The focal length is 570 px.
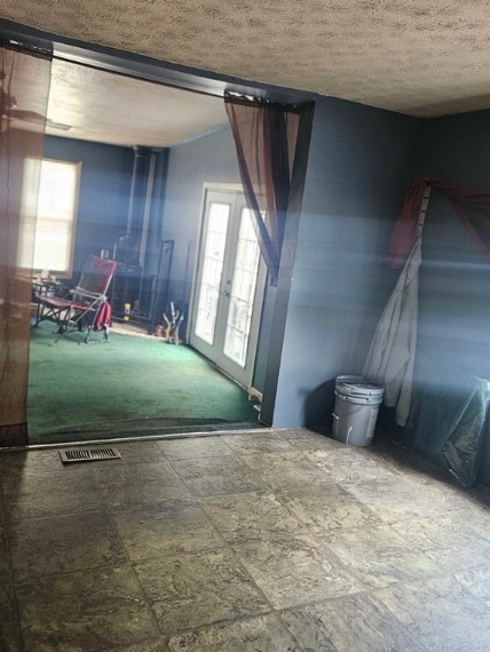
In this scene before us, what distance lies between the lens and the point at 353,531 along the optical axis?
3.10 meters

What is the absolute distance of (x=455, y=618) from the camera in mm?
2482

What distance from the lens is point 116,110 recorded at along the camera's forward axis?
19.1ft

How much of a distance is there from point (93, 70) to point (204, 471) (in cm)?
308

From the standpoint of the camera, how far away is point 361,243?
14.4ft

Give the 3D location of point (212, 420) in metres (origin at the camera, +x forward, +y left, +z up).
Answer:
(4.54, 0.25, -0.74)

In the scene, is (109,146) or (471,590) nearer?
(471,590)

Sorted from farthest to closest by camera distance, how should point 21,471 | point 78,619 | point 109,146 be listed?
point 109,146 > point 21,471 > point 78,619

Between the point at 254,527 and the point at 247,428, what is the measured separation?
1355 millimetres

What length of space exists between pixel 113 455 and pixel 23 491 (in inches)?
25.1

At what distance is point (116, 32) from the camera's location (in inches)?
122

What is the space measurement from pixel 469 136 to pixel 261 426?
8.62ft

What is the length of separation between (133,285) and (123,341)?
1.63m

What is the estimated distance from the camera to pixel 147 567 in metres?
2.63

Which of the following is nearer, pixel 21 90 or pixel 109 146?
pixel 21 90

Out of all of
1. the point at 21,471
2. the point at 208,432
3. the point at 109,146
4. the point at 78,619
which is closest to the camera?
the point at 78,619

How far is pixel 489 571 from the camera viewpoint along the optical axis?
9.30ft

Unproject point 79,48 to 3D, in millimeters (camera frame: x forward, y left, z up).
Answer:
(3353, 987, 1659)

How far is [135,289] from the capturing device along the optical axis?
27.8 ft

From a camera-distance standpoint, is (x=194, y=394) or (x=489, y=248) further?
(x=194, y=394)

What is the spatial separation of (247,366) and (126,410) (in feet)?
4.54

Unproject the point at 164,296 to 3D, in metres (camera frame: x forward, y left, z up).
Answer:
(7.97, 1.12, 0.41)

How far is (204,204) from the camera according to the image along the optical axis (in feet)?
22.2
